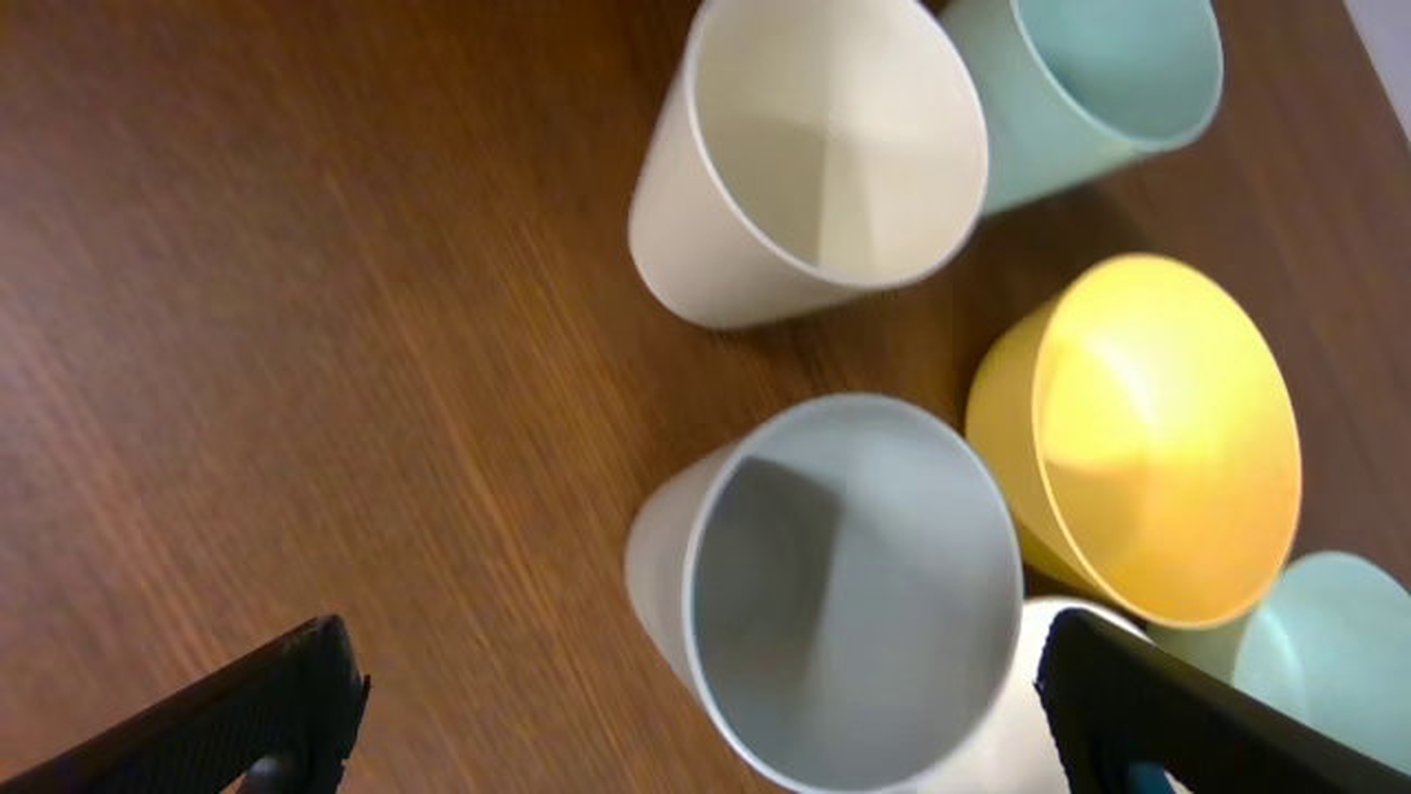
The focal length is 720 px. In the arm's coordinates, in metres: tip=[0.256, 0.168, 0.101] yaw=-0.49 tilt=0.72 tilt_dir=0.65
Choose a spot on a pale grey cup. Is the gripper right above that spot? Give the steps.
Pale grey cup: pixel (825, 550)
Where the gripper would land: (564, 588)
Gap right in the picture ≈ 0.070 m
Gap up in the picture ≈ 0.011 m
Picture right, in the arm's axes = (cos(yaw), sin(yaw)) = (cos(-0.49), sin(-0.49)) = (0.882, -0.471)
Picture up, in the arm's axes = (-sin(yaw), cos(yaw)) = (0.471, 0.882)
Move = gap right × picture right + gap up × picture up = 0.070 × (0.882, -0.471) + 0.011 × (0.471, 0.882) = (0.067, -0.023) m
Goal = tip + move = (0.256, 0.168) + (0.067, -0.023) = (0.323, 0.145) m
Distance to move = √(0.067² + (-0.023)²) = 0.071 m
Lined up (within 0.02 m)? 0.071 ≥ 0.02, so no
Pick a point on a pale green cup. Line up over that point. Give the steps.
Pale green cup: pixel (1094, 69)
Where the gripper would land: (564, 588)
Gap right in the picture ≈ 0.151 m
Gap up in the picture ≈ 0.162 m
Picture right, in the arm's axes = (cos(yaw), sin(yaw)) = (cos(-0.49), sin(-0.49)) = (0.882, -0.471)
Picture up, in the arm's axes = (-sin(yaw), cos(yaw)) = (0.471, 0.882)
Move = gap right × picture right + gap up × picture up = 0.151 × (0.882, -0.471) + 0.162 × (0.471, 0.882) = (0.209, 0.072) m
Goal = tip + move = (0.256, 0.168) + (0.209, 0.072) = (0.465, 0.240) m
Distance to move = √(0.209² + 0.072²) = 0.221 m
Lined up already (within 0.02 m)? 0.221 ≥ 0.02, so no
